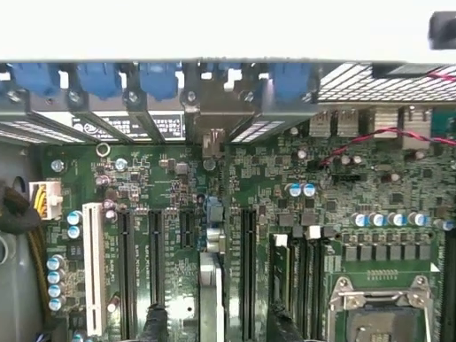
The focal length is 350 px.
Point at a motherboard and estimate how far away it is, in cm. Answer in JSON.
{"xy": [293, 221], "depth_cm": 23.3}
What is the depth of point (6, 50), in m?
0.08
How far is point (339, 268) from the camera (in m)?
0.24
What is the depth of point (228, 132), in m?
0.17
